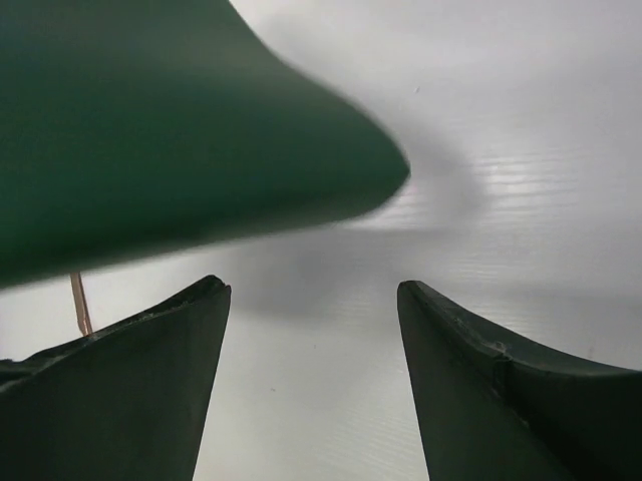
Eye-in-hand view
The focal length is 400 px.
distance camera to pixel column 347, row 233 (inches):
12
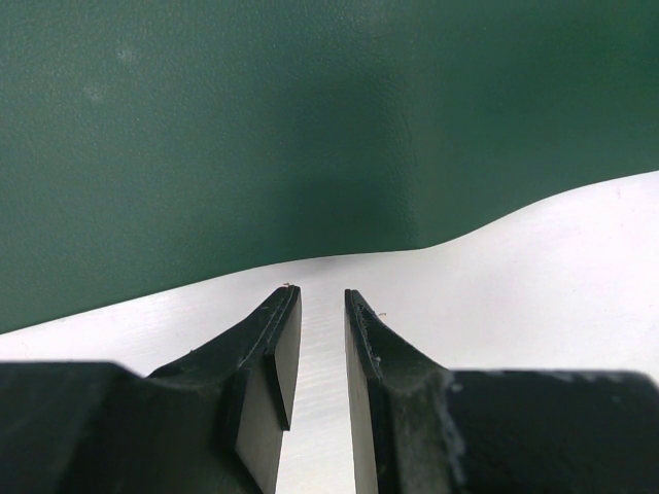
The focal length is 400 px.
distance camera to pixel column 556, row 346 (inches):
10
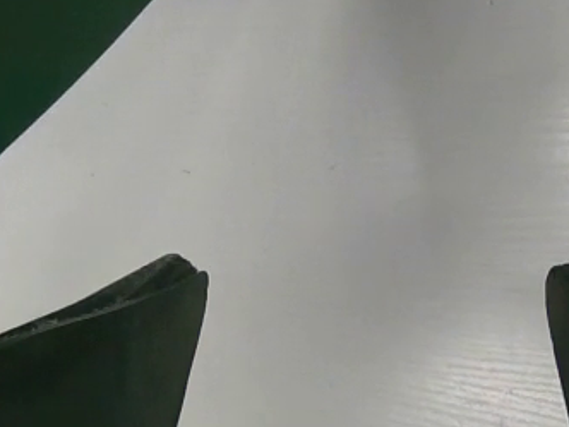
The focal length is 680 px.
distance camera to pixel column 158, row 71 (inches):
17
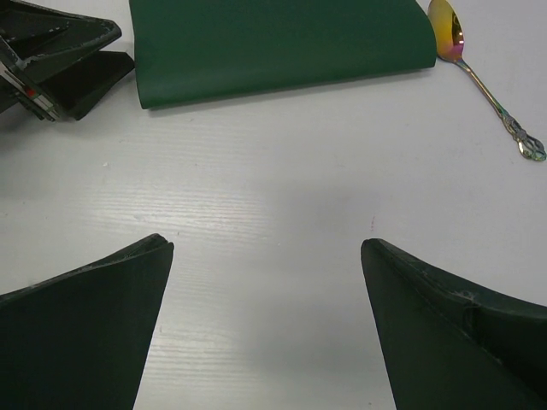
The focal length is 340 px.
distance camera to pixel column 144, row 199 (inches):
12
